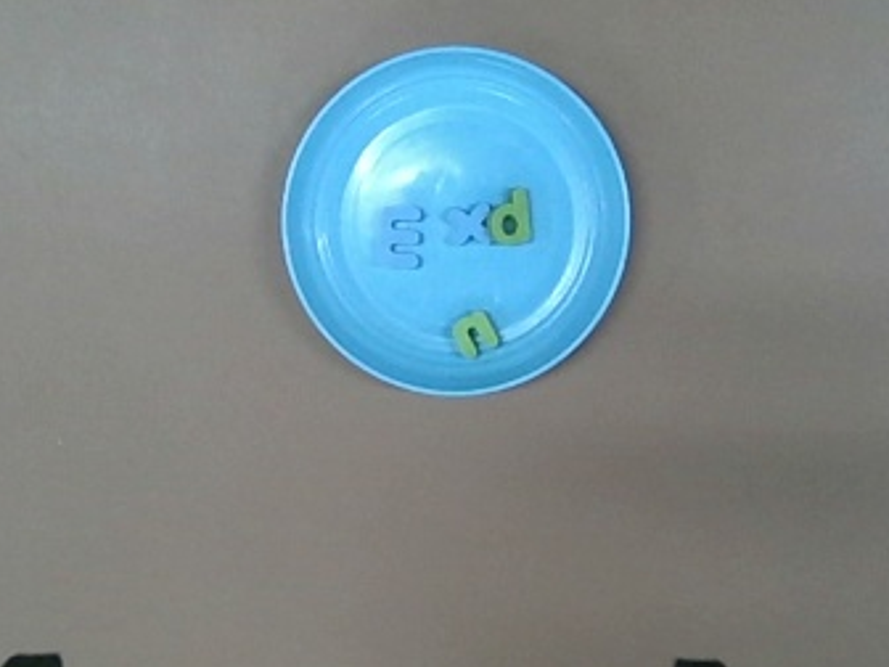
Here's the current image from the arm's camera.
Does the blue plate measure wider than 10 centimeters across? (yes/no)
yes
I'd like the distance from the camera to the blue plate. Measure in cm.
approx. 59.7 centimeters
